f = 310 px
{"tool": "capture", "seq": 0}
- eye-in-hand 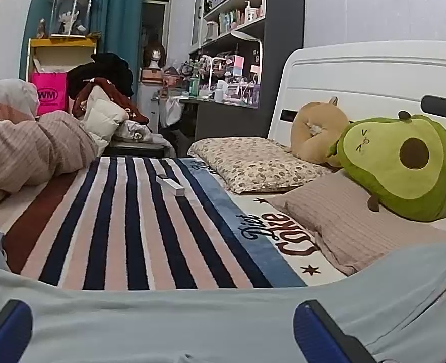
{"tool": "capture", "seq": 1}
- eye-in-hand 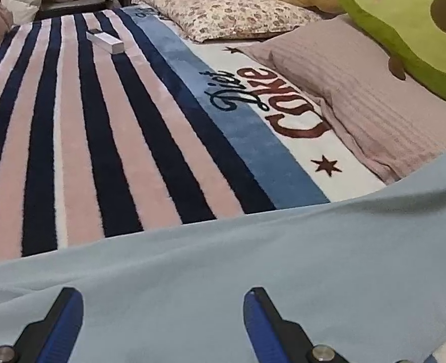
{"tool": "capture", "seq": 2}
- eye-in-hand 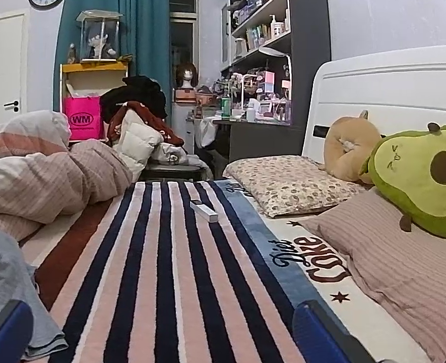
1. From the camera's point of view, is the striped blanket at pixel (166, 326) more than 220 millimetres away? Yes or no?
yes
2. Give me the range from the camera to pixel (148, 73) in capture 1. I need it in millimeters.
494 millimetres
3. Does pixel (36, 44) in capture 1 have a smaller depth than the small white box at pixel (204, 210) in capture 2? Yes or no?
yes
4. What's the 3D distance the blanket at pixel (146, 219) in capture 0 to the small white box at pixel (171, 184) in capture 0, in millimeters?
256 millimetres
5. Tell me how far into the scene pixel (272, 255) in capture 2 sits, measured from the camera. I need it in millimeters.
684 millimetres
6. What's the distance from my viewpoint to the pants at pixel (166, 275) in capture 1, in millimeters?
213 millimetres
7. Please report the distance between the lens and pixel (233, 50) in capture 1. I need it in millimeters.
620 millimetres
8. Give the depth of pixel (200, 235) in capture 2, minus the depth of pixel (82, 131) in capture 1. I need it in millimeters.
438 millimetres
